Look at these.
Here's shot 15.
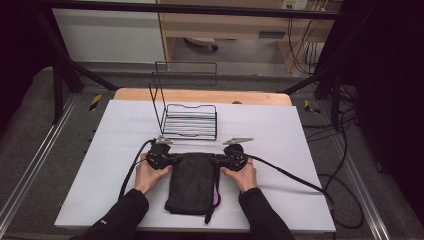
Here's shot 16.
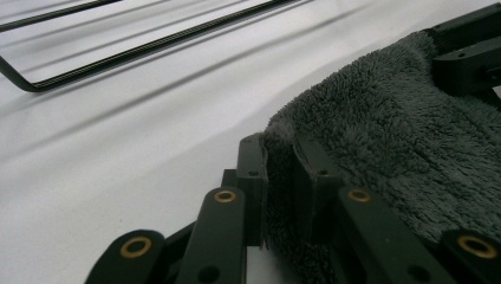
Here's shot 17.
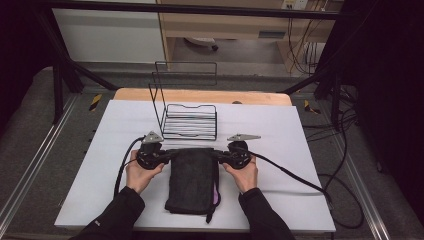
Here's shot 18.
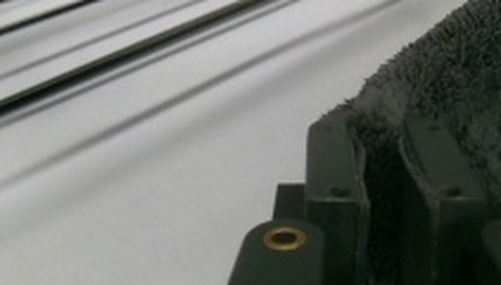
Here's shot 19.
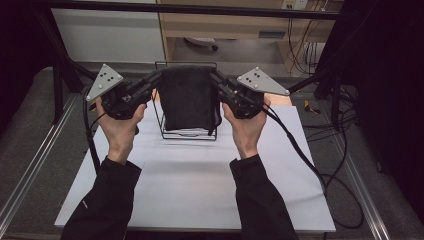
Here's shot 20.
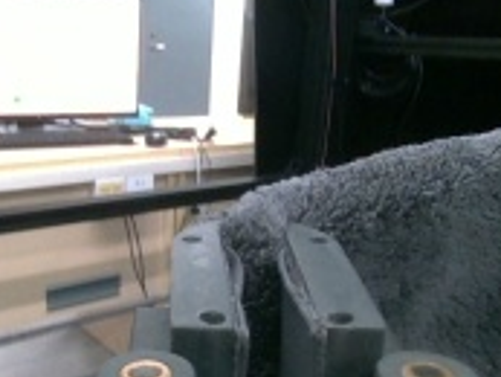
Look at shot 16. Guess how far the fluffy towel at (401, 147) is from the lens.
3.8 inches
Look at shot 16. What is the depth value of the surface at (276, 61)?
5.8 inches
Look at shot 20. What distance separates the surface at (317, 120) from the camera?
59.3 inches
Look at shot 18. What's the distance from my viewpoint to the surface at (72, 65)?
7.5 inches
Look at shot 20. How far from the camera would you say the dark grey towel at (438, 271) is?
6.4 inches
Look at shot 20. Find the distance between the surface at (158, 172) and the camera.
63.5 inches
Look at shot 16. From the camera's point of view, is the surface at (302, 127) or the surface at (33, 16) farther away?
The surface at (33, 16)
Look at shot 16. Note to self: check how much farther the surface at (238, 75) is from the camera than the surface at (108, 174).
1.3 inches
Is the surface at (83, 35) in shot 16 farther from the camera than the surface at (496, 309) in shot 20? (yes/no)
No
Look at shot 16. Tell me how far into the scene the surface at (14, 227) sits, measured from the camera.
3.6 inches
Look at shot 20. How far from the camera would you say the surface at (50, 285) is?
59.5 inches
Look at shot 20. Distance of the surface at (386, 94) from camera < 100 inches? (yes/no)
Yes
